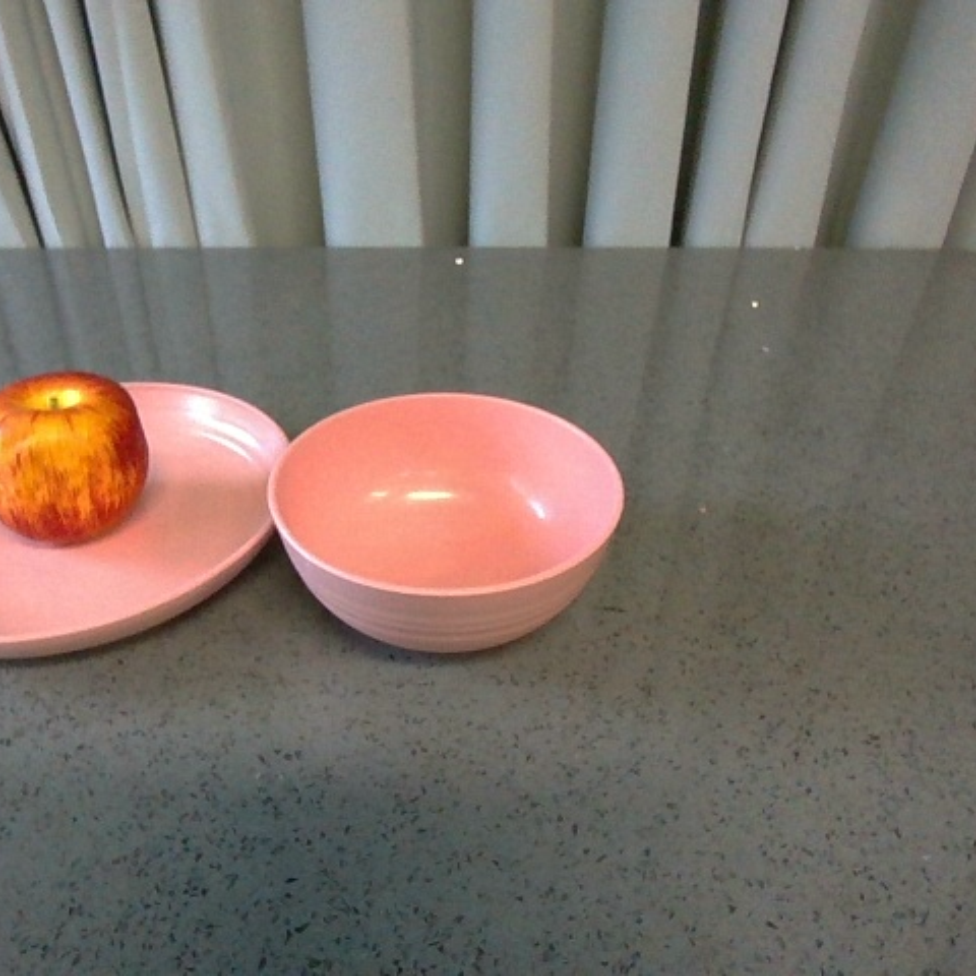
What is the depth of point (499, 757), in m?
0.266
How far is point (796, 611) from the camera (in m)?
0.324
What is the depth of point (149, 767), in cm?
26.4
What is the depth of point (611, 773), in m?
0.261
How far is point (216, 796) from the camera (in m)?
0.254
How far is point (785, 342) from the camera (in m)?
0.553
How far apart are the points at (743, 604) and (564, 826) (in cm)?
13.4
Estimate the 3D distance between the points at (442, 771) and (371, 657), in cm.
5.5
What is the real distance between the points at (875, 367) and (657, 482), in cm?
22.0
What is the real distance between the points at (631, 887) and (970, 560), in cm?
23.8
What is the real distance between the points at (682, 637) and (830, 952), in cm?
11.9
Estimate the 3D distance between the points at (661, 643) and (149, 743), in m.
0.194
